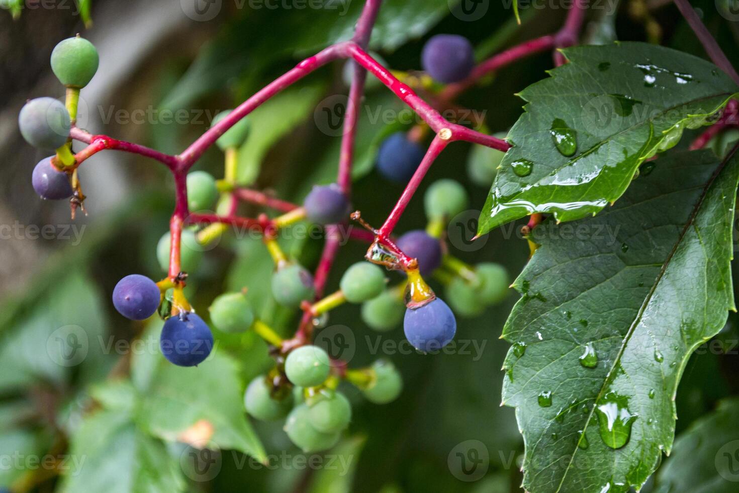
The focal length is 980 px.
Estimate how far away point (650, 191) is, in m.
0.124
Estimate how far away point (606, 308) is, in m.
0.120
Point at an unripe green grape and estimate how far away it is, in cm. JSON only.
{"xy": [307, 431], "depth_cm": 13.7}
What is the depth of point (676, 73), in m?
0.126
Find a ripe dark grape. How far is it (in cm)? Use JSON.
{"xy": [185, 340], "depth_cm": 11.9}
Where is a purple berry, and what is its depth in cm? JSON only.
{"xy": [429, 326], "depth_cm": 11.6}
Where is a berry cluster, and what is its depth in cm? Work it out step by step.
Location: (288, 282)
Endpoints: (22, 131), (480, 312)
Size in pixels = √((480 - 22)² + (312 - 131)²) = 492 px
True size ≈ 6.9 cm
Depth = focal length × true size / size in pixels = 980 × 6.9 / 492 = 13.7 cm
